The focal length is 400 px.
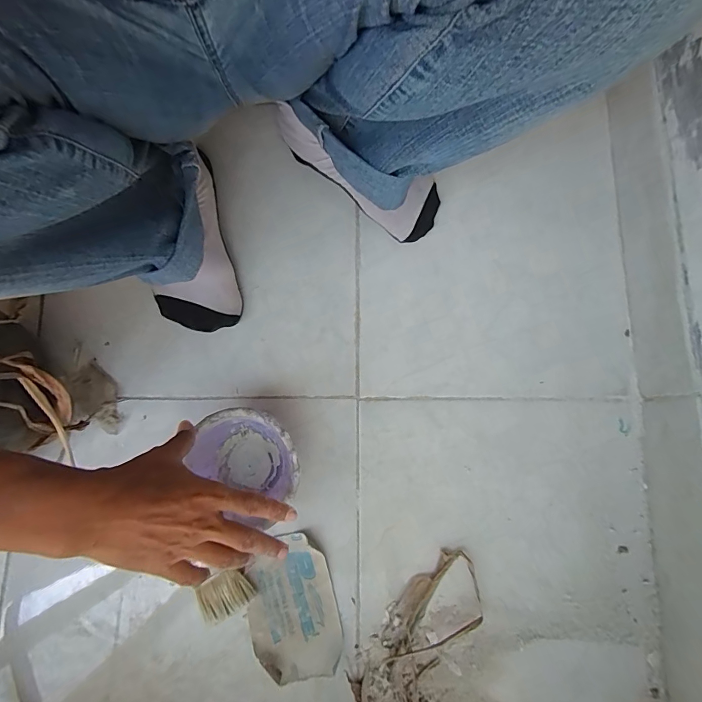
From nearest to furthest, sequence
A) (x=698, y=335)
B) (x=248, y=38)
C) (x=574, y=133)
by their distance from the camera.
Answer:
(x=248, y=38)
(x=698, y=335)
(x=574, y=133)

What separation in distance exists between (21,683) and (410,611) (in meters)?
0.45

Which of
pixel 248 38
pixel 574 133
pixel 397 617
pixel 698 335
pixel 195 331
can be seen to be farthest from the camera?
pixel 574 133

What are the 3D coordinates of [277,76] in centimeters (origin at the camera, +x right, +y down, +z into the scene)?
(-6.1, -22.8, 33.5)

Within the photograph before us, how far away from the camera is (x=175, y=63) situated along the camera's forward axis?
0.31 m

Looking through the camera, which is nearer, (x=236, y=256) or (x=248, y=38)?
(x=248, y=38)

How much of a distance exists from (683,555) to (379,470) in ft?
1.08

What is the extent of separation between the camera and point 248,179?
51.6cm

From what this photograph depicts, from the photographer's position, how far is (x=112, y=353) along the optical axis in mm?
502

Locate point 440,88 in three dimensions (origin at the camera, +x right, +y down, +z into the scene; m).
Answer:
(0.051, -0.149, 0.230)

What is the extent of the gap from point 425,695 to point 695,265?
0.52 metres

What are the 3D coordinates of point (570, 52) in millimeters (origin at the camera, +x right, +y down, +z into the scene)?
(100, -136, 184)

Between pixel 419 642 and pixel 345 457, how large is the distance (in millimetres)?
209

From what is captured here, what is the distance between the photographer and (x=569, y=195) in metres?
0.54

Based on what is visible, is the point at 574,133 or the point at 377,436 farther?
the point at 574,133

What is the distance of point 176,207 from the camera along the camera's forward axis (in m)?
0.39

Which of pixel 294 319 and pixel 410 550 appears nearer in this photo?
pixel 410 550

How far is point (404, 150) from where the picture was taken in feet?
1.13

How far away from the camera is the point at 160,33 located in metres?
0.29

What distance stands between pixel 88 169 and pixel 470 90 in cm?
22.6

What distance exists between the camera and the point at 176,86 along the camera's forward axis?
12.75 inches

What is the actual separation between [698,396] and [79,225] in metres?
0.55

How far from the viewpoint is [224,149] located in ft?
1.68
